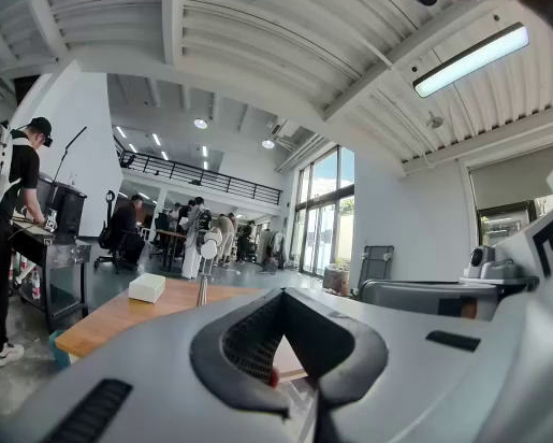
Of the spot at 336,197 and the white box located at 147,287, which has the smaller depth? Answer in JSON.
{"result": "white box located at 147,287"}
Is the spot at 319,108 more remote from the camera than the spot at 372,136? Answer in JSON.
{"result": false}
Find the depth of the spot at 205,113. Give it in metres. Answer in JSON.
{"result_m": 5.52}
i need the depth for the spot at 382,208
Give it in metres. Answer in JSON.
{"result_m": 2.76}
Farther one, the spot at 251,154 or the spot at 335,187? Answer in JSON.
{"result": "spot at 251,154"}
